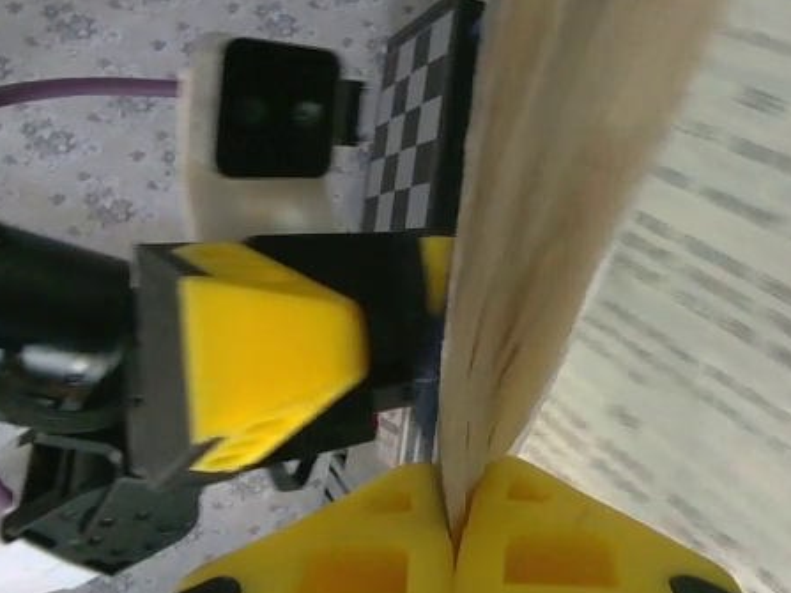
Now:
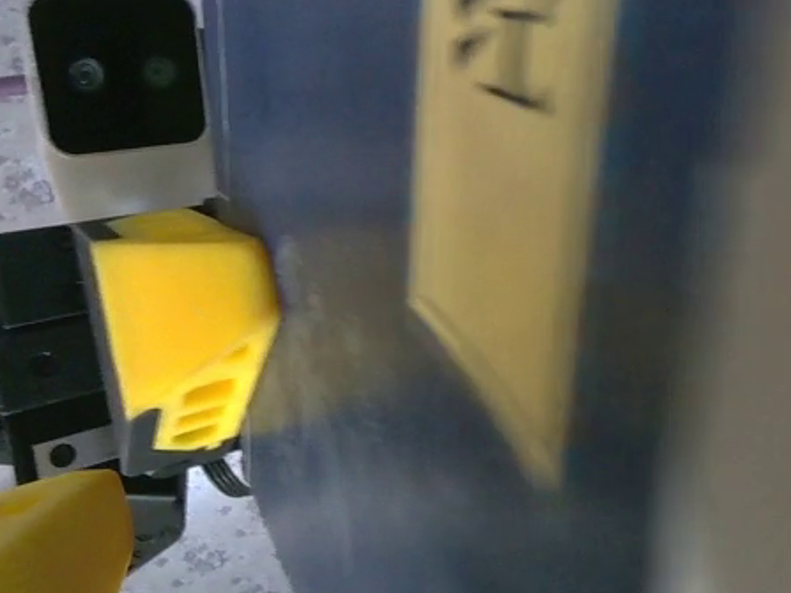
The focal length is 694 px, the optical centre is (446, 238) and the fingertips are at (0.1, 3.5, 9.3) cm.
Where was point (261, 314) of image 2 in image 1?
[348, 367]
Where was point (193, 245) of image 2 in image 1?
[289, 296]
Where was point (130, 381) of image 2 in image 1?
[204, 410]
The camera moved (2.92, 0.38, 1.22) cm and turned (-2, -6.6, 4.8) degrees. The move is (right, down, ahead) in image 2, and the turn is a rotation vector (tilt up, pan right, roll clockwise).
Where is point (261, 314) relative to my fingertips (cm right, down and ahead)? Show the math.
In image 1: (348, 367)
Lens distortion: small
With the camera's turn undone = (348, 367) rotated by (2, 6.6, -4.8) degrees = (439, 345)
Parallax in x = 439 − 261 = 178 px
Pixels from centre = 439 − 446 = -7 px
Depth = (focal length × move right − pixels from centre × move ahead) / parallax = (694 × 2.92 − (-7) × 1.22) / 178 = (2026.48 − (-8.54)) / 178 = 2035.02 / 178 = 11.4 cm
Right of the camera = (x − centre x) × depth / focal length = (261 − 446) × 11.4 / 694 = -3.0 cm
Down from the camera = (y − centre y) × depth / focal length = (314 − 238) × 11.4 / 694 = 1.2 cm
Offset = (right, down, depth) − fingertips = (-3.0, 1.2, 11.4) − (0.1, 3.5, 9.3) = (-3.1, -2.3, 2.1) cm
If I closed now, would that point be between the fingertips? no
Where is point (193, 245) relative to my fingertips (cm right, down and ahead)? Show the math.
In image 1: (289, 296)
Lens distortion: small
With the camera's turn undone = (289, 296) rotated by (2, 6.6, -4.8) degrees = (376, 280)
Parallax in x = 376 − 193 = 183 px
Pixels from centre = 376 − 446 = -70 px
Depth = (focal length × move right − pixels from centre × move ahead) / parallax = (694 × 2.92 − (-70) × 1.22) / 183 = (2026.48 − (-85.4)) / 183 = 2111.88 / 183 = 11.5 cm
Right of the camera = (x − centre x) × depth / focal length = (193 − 446) × 11.5 / 694 = -4.2 cm
Down from the camera = (y − centre y) × depth / focal length = (245 − 238) × 11.5 / 694 = 0.1 cm
Offset = (right, down, depth) − fingertips = (-4.2, 0.1, 11.5) − (0.1, 3.5, 9.3) = (-4.3, -3.4, 2.2) cm
If I closed now, would that point be between the fingertips? no
